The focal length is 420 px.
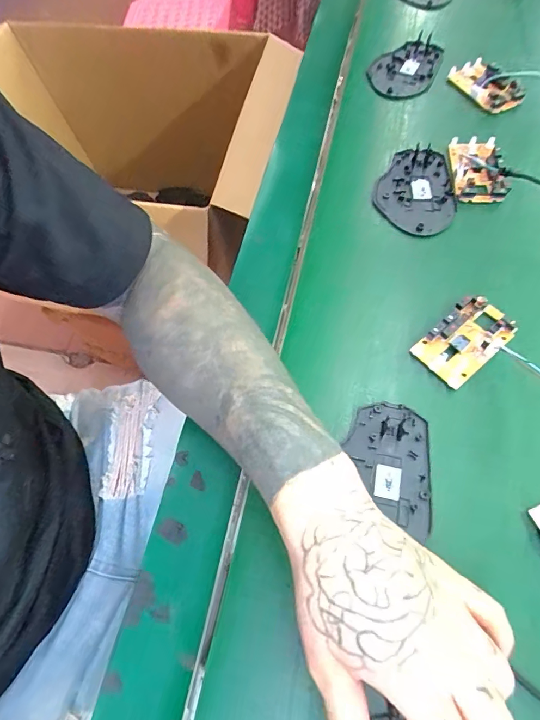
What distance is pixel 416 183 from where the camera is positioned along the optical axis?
0.405m

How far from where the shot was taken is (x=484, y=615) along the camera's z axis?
219 millimetres

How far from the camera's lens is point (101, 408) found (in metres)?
0.476

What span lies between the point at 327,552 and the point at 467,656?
0.078 meters

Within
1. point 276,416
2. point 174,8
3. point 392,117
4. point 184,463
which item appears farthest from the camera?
point 174,8

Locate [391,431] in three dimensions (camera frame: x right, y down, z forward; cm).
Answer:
(8.6, 5.1, 29.9)

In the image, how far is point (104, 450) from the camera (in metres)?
0.453

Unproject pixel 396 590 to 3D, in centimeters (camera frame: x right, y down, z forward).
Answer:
(6.0, 10.9, 19.9)

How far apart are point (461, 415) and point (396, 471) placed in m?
0.066

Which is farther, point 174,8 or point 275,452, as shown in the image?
point 174,8

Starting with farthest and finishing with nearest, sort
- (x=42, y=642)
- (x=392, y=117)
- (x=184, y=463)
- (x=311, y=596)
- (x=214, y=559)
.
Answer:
1. (x=392, y=117)
2. (x=42, y=642)
3. (x=184, y=463)
4. (x=214, y=559)
5. (x=311, y=596)

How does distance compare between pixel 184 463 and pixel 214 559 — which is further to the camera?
pixel 184 463

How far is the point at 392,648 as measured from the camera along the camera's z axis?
18.7 centimetres

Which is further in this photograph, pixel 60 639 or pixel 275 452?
pixel 60 639

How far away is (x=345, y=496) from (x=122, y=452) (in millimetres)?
310

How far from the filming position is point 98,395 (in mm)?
504

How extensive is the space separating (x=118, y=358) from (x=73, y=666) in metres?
0.813

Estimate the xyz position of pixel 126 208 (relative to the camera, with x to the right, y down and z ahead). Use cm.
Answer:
(-9.1, -9.6, 26.5)

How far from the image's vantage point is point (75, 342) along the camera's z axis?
1221 millimetres

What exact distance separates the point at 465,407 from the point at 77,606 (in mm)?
388

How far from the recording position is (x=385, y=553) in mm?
211

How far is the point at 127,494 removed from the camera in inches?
17.41

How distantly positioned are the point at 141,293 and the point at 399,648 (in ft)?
0.814
